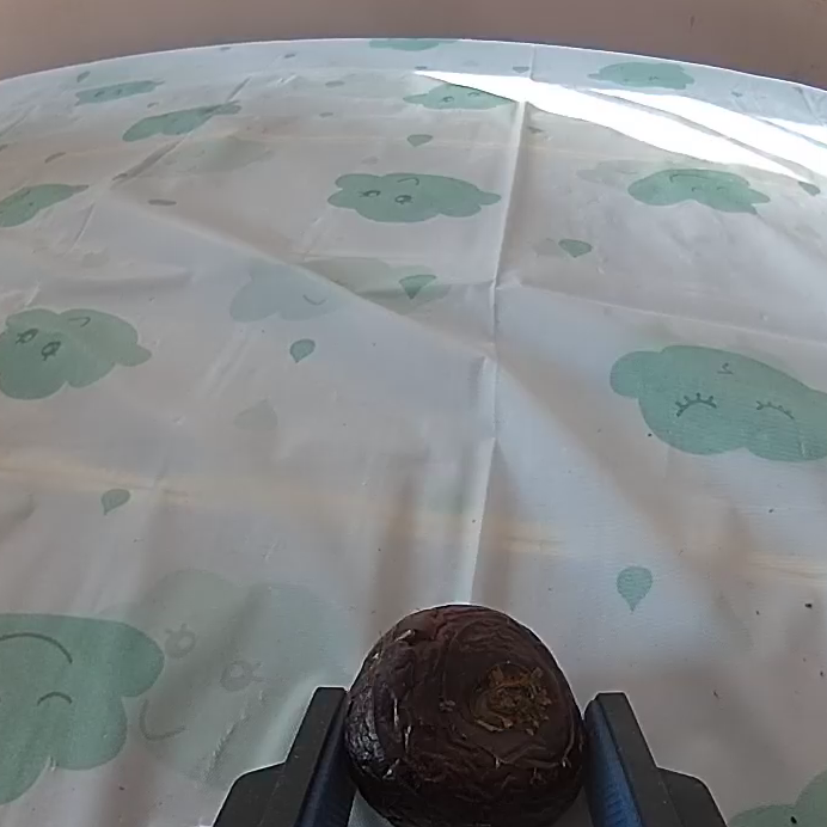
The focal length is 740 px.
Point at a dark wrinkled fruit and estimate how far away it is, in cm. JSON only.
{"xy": [465, 727], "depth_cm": 10.3}
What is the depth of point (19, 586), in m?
0.145
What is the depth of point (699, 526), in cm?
15.7
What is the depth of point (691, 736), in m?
0.126
